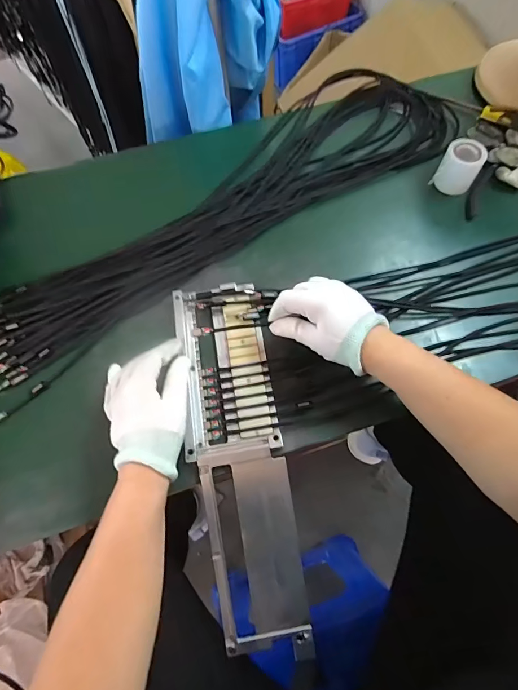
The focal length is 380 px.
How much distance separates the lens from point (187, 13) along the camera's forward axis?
1.642 ft

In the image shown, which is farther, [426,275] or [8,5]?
[8,5]

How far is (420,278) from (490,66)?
1.444 feet

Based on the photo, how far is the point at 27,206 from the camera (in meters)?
0.561

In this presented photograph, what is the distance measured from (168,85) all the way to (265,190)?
25.3 centimetres

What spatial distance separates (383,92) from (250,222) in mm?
339

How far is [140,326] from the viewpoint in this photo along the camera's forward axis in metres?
0.460

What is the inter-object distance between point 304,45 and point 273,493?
2.072 metres

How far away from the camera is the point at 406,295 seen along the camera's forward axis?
478 millimetres

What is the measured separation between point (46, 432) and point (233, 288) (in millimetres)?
263

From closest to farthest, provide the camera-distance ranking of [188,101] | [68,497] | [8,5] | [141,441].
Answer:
[141,441] → [68,497] → [188,101] → [8,5]

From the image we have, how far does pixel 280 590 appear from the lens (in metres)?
0.387

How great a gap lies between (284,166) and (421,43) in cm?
93.7

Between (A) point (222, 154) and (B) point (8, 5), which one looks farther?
(B) point (8, 5)

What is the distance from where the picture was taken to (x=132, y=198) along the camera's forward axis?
0.624 metres

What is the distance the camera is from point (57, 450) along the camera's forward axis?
40.2 cm

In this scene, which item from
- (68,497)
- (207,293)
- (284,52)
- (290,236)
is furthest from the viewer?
(284,52)

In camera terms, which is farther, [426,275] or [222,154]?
[222,154]

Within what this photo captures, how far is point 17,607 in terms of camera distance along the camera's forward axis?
0.559 m

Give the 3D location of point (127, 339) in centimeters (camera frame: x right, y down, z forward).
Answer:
(-15.6, -0.7, 45.5)

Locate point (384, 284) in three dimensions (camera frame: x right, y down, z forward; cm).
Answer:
(16.2, -7.8, 49.4)

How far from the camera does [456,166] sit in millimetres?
521

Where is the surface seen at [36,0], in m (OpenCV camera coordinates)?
(-0.517, -0.803, 0.891)
